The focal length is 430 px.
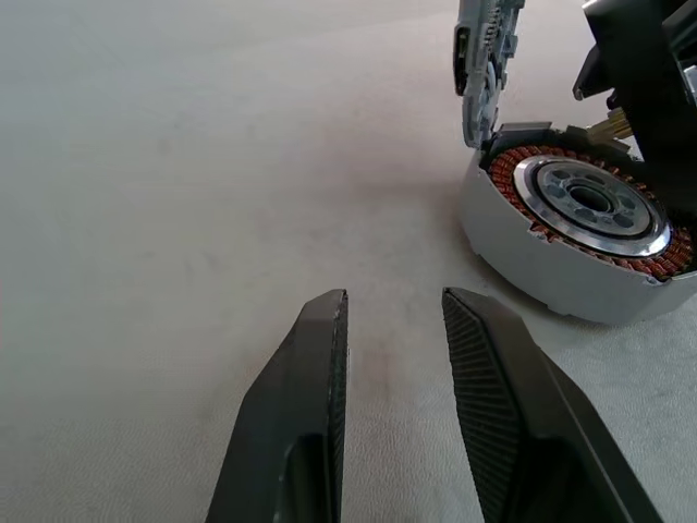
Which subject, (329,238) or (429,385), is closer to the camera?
(429,385)

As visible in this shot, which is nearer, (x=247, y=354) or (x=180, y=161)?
(x=247, y=354)

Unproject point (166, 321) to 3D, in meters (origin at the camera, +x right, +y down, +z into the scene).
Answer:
(-0.052, 0.017, 0.120)

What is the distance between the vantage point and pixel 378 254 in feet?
0.502

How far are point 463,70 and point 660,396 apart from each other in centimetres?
12.0

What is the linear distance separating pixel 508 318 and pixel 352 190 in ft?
0.348

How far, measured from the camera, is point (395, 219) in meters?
0.168

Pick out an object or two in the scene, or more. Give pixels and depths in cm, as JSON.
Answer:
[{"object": "motor housing", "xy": [572, 233], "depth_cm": 14.3}]

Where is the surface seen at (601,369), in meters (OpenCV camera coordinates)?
(0.079, 0.034, 0.134)

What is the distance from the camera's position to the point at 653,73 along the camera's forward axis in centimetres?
13.2

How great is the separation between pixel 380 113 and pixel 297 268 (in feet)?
0.398

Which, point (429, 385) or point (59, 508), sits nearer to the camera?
point (59, 508)

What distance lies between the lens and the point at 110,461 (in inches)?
3.68

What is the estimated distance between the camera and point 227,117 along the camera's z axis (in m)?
0.199

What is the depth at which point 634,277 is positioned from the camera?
129 millimetres

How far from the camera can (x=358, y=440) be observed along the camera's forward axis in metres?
0.105

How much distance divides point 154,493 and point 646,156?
18.5 centimetres

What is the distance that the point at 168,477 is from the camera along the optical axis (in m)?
0.093
